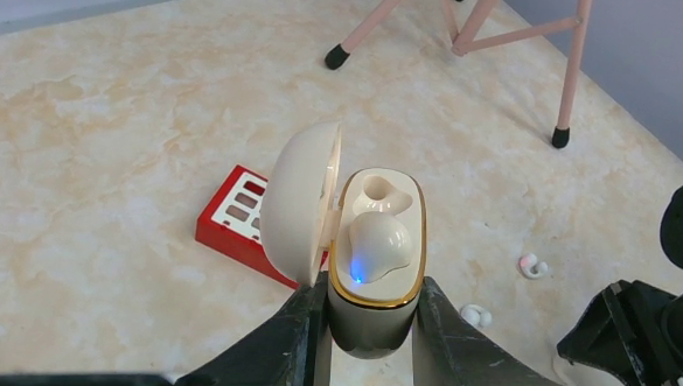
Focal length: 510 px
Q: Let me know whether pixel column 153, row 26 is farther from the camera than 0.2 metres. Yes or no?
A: yes
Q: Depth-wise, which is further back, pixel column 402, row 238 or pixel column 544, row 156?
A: pixel column 544, row 156
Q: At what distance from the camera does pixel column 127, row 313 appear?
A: 0.360 metres
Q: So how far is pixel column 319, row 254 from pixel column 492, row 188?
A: 0.461 metres
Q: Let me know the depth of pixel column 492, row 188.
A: 0.543 metres
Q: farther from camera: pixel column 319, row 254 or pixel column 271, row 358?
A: pixel column 319, row 254
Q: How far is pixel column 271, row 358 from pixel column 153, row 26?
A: 0.523 metres
